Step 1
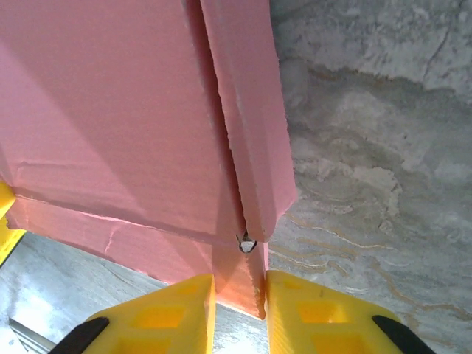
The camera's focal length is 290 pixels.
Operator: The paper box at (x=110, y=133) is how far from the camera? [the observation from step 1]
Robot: 4.0 in
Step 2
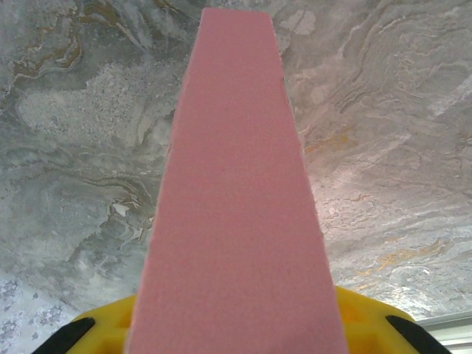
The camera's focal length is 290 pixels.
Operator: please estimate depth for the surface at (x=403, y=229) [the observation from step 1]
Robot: 3.6 in
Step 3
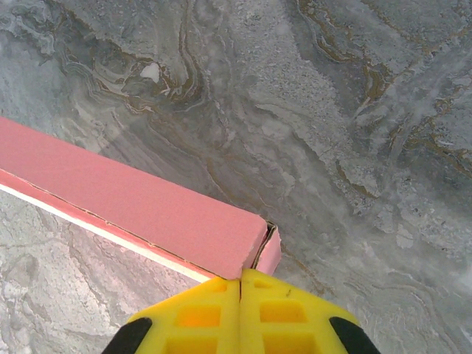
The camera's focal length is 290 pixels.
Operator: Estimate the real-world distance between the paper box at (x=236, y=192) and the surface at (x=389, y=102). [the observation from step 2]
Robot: 4.9 in
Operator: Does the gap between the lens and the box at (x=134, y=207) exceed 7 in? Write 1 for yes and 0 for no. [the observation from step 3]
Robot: 0
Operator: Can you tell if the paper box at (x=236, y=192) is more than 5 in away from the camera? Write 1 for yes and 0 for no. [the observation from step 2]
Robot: 0
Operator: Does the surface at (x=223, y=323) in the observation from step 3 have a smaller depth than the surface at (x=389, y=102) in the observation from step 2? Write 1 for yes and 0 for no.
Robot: 1
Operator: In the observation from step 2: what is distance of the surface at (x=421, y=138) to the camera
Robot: 6.2 in
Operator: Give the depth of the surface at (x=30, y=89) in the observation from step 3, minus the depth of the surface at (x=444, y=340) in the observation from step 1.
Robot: 7.9 in
